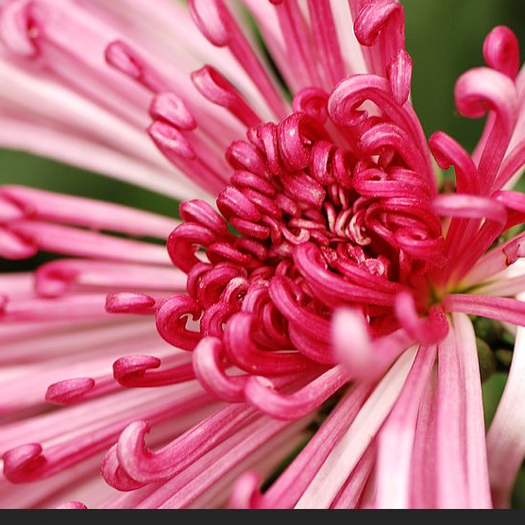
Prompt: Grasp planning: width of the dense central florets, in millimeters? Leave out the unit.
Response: 29

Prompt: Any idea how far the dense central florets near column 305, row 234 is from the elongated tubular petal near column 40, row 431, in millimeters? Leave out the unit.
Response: 35

